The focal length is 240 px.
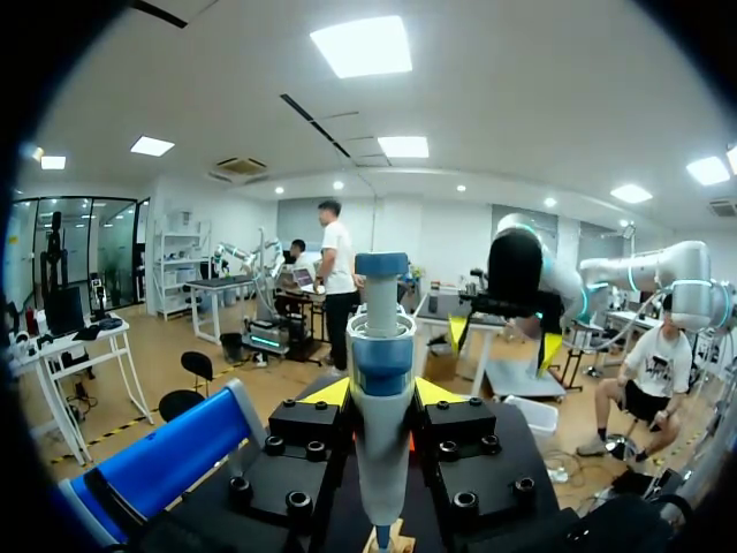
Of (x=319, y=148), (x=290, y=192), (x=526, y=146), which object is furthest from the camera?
(x=290, y=192)

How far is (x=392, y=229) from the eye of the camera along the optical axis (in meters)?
5.235

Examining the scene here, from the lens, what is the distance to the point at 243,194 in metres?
4.812

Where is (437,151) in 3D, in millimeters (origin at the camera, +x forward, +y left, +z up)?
(2854, -763, 1825)

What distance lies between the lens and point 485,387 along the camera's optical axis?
2.155 meters

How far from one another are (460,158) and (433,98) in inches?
57.62

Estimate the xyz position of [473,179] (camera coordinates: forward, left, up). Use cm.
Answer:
(347.6, -151.7, 175.6)

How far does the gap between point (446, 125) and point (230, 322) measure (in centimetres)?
411.4

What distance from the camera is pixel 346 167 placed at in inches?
144.47

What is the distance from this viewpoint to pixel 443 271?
5.194m

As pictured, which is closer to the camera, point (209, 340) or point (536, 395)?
point (536, 395)

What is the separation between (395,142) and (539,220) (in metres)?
3.995

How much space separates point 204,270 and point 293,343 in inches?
120.46

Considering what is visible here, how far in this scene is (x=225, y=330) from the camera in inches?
122.29

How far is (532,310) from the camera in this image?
25.4 cm

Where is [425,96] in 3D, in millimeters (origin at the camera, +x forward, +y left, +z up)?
(1632, -398, 1679)

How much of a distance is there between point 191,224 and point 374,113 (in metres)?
3.919

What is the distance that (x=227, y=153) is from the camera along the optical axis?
2.657 m

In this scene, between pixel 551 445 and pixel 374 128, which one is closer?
pixel 551 445

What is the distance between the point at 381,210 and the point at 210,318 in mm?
4191

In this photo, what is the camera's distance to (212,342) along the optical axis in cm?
256.2

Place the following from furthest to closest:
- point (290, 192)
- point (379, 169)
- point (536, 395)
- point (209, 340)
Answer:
point (290, 192) > point (379, 169) > point (209, 340) > point (536, 395)
